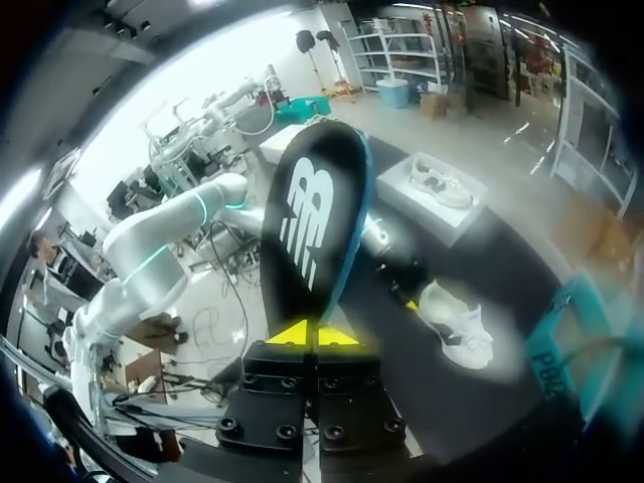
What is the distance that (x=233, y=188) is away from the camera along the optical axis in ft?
1.931

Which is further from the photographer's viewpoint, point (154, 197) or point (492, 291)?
point (154, 197)

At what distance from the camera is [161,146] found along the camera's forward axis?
1235 mm

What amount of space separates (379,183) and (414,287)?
0.437 m

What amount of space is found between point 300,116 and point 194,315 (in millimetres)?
2087

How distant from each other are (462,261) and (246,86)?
1.569m

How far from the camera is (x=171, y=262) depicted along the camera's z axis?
323 millimetres

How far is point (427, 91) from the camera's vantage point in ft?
8.173

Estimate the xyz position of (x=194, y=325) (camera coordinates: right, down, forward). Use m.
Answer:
(-1.189, 0.805, 1.744)

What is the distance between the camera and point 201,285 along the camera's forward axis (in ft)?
6.641

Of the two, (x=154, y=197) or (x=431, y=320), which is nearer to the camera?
(x=431, y=320)

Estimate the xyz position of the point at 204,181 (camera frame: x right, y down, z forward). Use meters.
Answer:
(-1.648, -0.929, 2.773)

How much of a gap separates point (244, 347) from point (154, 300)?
140.1 centimetres

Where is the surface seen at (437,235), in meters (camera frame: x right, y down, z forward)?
(0.420, -0.028, 0.647)

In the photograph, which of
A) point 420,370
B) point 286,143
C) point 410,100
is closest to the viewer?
point 420,370

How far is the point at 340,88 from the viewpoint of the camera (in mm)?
4038

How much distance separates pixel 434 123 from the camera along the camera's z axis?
8.044 feet

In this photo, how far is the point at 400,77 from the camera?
114.09 inches

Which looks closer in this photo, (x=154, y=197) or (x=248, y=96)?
(x=154, y=197)

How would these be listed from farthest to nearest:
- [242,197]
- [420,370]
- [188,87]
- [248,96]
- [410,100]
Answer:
[248,96] > [410,100] > [188,87] > [242,197] > [420,370]

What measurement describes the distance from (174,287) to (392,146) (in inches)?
46.47

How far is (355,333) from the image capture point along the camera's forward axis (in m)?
0.574

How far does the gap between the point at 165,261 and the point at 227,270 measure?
5.876ft
